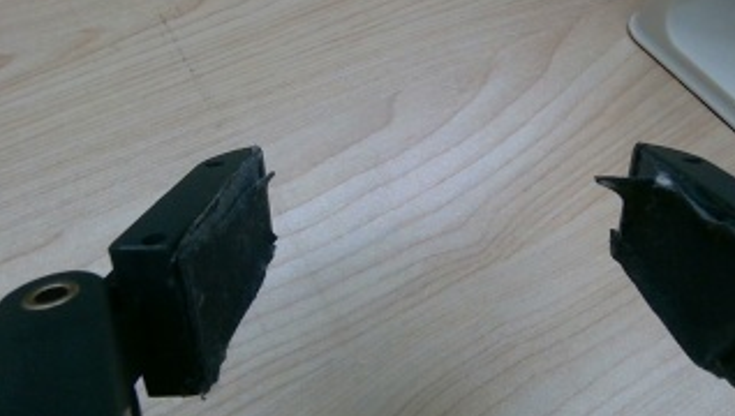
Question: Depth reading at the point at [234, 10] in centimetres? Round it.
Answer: 24 cm

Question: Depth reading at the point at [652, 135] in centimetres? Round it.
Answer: 21 cm

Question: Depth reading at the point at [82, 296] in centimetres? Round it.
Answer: 7 cm

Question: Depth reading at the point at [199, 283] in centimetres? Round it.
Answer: 8 cm

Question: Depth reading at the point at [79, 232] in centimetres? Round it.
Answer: 19 cm

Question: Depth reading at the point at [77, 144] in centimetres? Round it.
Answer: 20 cm

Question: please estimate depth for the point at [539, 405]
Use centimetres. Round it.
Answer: 16 cm

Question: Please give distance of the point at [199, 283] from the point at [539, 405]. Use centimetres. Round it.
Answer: 12 cm

